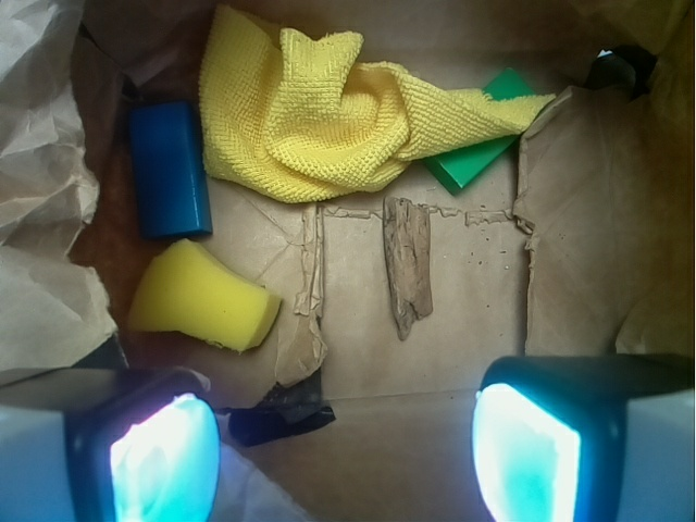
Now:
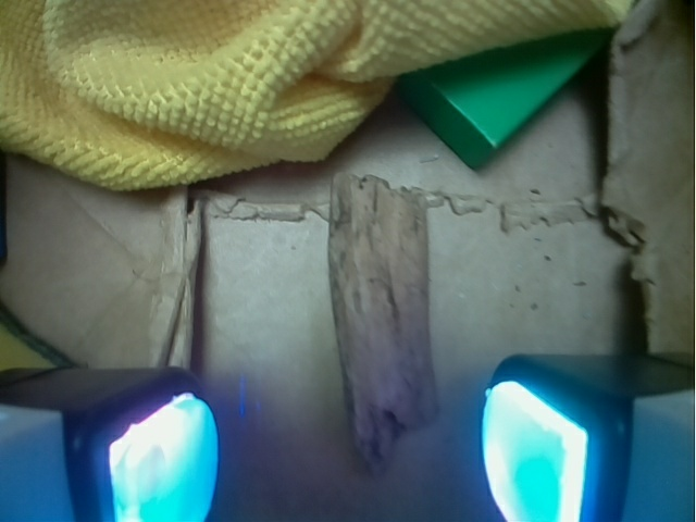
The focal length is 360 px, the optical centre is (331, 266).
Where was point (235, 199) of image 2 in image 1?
[337, 207]
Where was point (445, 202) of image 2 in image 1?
[438, 211]
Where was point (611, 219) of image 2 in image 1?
[518, 221]
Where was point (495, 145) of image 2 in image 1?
[462, 186]
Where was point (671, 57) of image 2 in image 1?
[562, 135]
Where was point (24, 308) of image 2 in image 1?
[225, 259]
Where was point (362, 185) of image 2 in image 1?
[401, 203]
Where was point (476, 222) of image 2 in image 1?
[453, 221]
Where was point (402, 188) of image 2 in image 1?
[418, 204]
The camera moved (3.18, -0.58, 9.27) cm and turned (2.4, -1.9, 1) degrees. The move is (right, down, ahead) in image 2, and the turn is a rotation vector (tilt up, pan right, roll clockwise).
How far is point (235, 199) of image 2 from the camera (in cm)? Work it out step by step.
Same point in image 1: (337, 207)
Lens distortion: small
With the camera's turn undone = (337, 207) rotated by (-2.4, 1.9, -1) degrees = (348, 222)
Disparity in x = 348 - 235 = 113 px
Pixels from centre = 348 - 331 = 17 px
Depth = (focal length * move right - pixels from centre * move ahead) / disparity = (360 * 3.18 - 17 * 9.27) / 113 = (1144.8 - 157.59) / 113 = 987.21 / 113 = 8.7 cm
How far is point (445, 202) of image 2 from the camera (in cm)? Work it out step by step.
Same point in image 1: (438, 211)
Lens distortion: small
With the camera's turn undone = (438, 211) rotated by (-2.4, 1.9, -1) degrees = (450, 224)
Disparity in y = 224 - 202 = 22 px
Pixels from centre = 224 - 266 = -42 px
Depth = (focal length * move down - pixels from centre * move ahead) / disparity = (360 * (-0.58) - (-42) * 9.27) / 22 = (-208.8 - (-389.34)) / 22 = 180.54 / 22 = 8.2 cm
